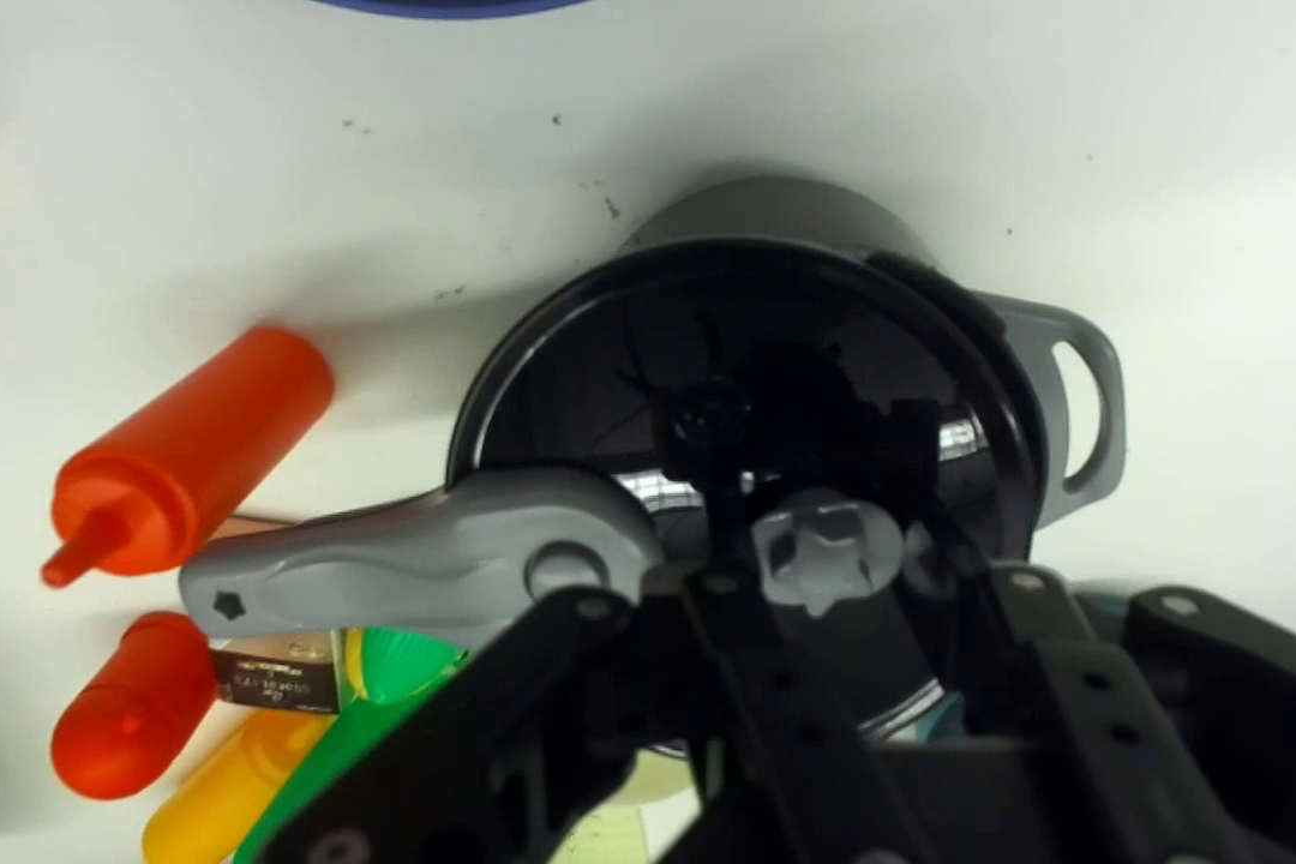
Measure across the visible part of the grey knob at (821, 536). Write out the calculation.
Actual span ≈ 2.2 cm
Opposite edges: (804, 493), (847, 600)
Span in pixels = sqrt((847 - 804)^2 + (600 - 493)^2) = 115 px
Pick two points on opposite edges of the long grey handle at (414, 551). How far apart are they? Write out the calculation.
Actual span ≈ 3.1 cm
Opposite edges: (402, 500), (437, 639)
Span in pixels = sqrt((437 - 402)^2 + (639 - 500)^2) = 143 px
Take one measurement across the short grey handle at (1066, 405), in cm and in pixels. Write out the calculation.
Actual span ≈ 4.7 cm
Opposite edges: (1040, 304), (1092, 503)
Span in pixels = sqrt((1092 - 1040)^2 + (503 - 304)^2) = 206 px
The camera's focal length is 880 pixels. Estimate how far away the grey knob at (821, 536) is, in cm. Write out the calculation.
Distance from the camera = focal length * actual span / span in pixels = 880 * 2.2 / 115 = 16.8 cm
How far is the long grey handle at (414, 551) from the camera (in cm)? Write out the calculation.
Distance from the camera = focal length * actual span / span in pixels = 880 * 3.1 / 143 = 19.1 cm
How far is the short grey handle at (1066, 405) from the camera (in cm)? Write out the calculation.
Distance from the camera = focal length * actual span / span in pixels = 880 * 4.7 / 206 = 20.1 cm
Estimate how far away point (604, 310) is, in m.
0.18
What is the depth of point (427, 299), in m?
0.27
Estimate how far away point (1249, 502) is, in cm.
28.1
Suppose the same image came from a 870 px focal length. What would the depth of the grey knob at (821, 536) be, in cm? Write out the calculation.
Distance from the camera = focal length * actual span / span in pixels = 870 * 2.2 / 115 = 16.6 cm
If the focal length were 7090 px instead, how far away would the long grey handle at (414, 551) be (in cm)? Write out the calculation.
Distance from the camera = focal length * actual span / span in pixels = 7090 * 3.1 / 143 = 153.7 cm
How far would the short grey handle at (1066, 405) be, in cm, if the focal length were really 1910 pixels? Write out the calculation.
Distance from the camera = focal length * actual span / span in pixels = 1910 * 4.7 / 206 = 43.6 cm
